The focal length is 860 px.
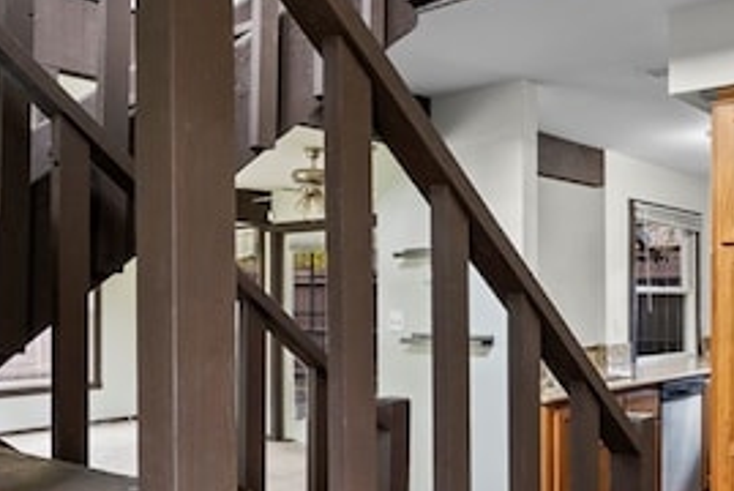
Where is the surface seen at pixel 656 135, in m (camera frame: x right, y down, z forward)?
(1.70, -0.65, 4.89)

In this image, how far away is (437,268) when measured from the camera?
1246 mm

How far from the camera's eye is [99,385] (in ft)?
27.2

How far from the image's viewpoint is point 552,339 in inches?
58.6

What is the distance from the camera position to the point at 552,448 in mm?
3868

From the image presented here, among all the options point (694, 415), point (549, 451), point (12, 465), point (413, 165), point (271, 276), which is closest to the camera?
point (12, 465)

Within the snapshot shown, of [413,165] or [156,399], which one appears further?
[413,165]

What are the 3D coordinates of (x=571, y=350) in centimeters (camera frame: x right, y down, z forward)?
(37, 19, 150)

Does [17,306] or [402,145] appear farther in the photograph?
[17,306]

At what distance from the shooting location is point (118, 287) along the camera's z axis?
332 inches

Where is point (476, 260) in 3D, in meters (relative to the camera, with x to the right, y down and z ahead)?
(0.18, 0.02, 1.35)

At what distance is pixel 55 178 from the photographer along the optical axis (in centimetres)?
147

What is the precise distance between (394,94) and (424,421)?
3219 millimetres

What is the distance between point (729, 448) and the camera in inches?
109

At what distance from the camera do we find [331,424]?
3.45 ft

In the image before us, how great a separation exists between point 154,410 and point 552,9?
96.4 inches

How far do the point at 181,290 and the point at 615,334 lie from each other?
488 cm

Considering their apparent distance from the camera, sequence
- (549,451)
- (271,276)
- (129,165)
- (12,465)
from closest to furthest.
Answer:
(12,465) → (129,165) → (549,451) → (271,276)

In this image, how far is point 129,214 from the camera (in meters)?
1.77

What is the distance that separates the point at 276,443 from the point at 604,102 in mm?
4960

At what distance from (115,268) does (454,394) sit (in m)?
0.88

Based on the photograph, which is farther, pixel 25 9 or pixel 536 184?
pixel 536 184

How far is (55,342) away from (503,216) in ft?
9.55
